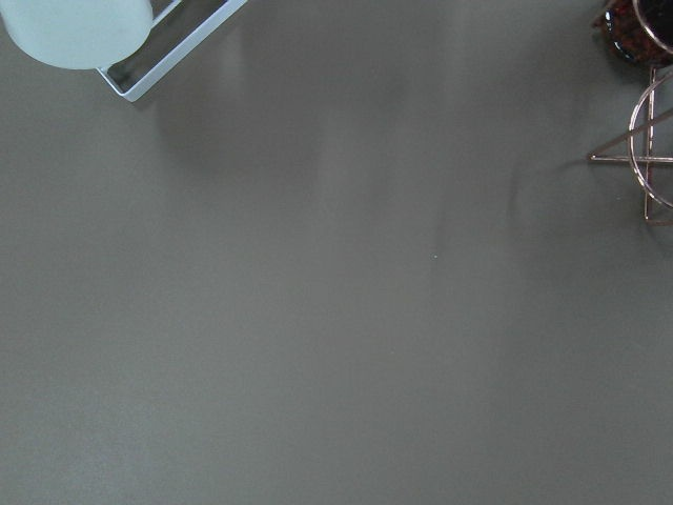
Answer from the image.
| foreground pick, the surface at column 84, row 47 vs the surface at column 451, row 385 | surface at column 84, row 47 |
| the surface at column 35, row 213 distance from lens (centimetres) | 36.6 |
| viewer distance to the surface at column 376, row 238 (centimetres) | 34.8 |
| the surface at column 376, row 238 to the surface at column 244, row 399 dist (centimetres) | 15.1 |
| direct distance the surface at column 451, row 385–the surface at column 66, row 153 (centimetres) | 32.9 |
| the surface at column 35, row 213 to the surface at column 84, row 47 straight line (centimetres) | 16.1 |
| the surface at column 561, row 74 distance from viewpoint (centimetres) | 33.7 |
